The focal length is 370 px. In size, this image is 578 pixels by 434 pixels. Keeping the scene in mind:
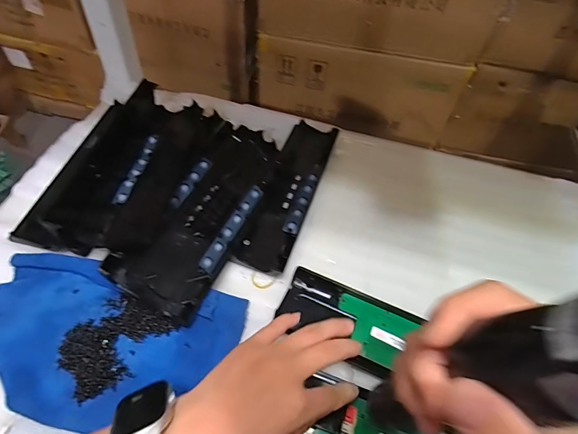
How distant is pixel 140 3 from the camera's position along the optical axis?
3.713 ft

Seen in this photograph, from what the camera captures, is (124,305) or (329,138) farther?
(329,138)

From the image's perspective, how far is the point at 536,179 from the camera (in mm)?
529

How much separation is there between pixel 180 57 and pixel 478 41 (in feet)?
3.01

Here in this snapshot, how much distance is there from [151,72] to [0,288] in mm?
1165

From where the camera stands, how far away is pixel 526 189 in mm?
520

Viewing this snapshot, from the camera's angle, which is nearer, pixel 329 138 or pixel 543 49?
pixel 329 138

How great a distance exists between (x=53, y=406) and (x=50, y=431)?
2.3 centimetres

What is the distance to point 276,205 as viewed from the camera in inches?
17.89

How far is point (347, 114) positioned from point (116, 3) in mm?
722

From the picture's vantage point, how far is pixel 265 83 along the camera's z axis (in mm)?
1057

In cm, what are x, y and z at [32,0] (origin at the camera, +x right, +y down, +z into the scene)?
(-88.1, -73.9, 122.2)

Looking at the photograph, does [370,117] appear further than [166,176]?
Yes

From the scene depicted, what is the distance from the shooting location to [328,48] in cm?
94.4

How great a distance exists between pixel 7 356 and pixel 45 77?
5.228 ft

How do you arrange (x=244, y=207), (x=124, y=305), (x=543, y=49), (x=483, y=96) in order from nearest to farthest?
(x=124, y=305)
(x=244, y=207)
(x=543, y=49)
(x=483, y=96)

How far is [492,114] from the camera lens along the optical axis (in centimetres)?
105.1

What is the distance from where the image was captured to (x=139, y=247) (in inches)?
13.23

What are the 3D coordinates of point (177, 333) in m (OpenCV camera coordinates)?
(-0.108, 0.112, 0.351)

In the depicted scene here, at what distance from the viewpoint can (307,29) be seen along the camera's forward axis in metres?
0.92

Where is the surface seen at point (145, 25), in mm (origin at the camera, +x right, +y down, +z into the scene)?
(-474, -628, 1190)

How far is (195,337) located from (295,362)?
0.12m

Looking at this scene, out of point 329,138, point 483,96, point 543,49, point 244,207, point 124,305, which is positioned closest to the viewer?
point 124,305
